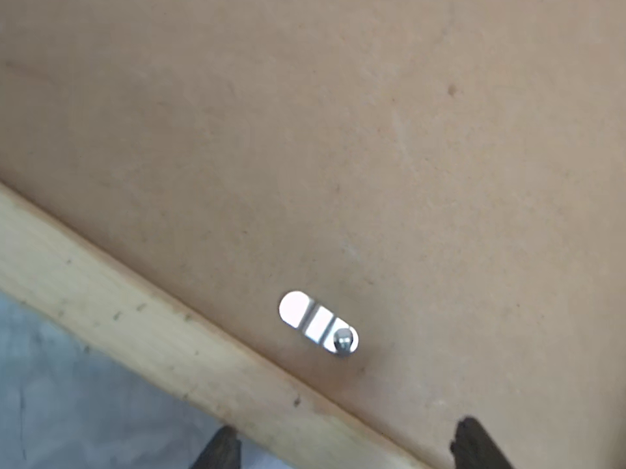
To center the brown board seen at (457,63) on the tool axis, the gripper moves 36 mm right and 61 mm up.
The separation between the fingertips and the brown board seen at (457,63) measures 105 mm.
